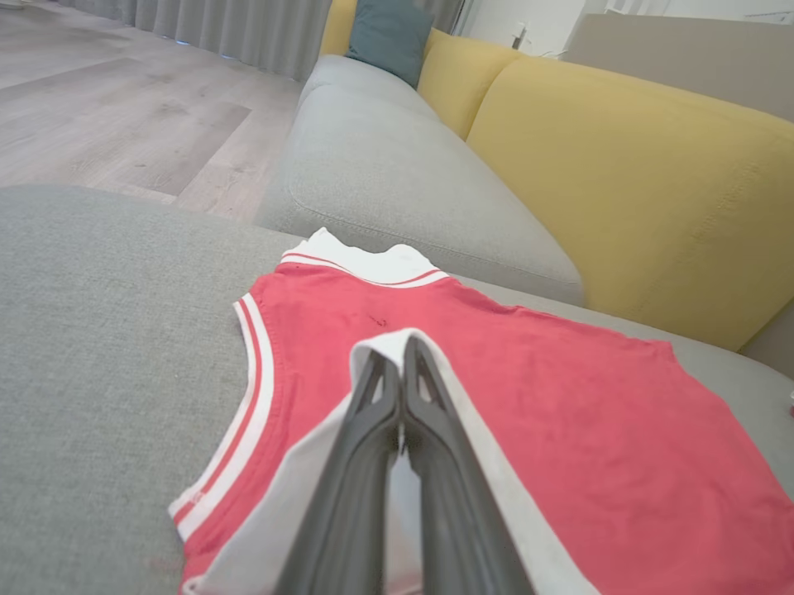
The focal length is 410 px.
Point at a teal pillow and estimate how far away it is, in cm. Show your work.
Position in the image: (393, 23)
Edges: (351, 29), (424, 46)
Span in the image = sqrt((424 - 351)**2 + (46 - 29)**2) = 75 px
True span ~ 43.1 cm
Depth = focal length * true span / span in the image = 410 * 43.1 / 75 = 235.6 cm
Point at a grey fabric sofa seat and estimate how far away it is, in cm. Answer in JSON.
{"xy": [382, 178], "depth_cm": 66.4}
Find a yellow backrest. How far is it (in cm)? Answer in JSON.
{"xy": [691, 195], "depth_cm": 60.7}
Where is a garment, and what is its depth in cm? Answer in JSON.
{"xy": [643, 480], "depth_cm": 26.5}
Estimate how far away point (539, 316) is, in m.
0.40
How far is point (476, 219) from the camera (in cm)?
67.4
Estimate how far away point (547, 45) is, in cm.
174.9
